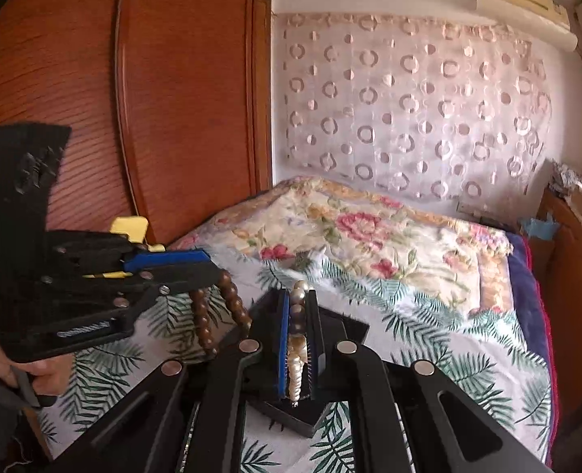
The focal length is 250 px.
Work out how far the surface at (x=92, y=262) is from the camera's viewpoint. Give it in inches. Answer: I'd say 4.9 inches.
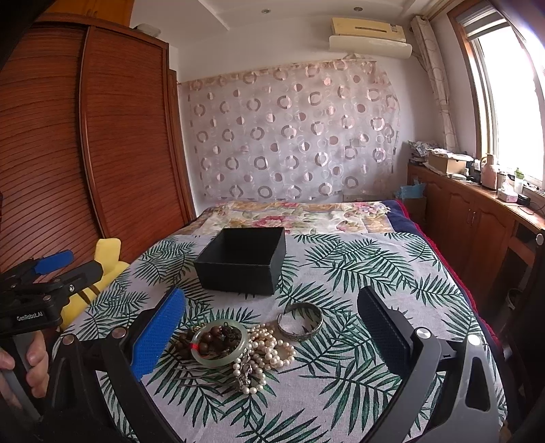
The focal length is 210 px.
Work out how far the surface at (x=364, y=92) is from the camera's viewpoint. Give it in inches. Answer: I'd say 63.6 inches.
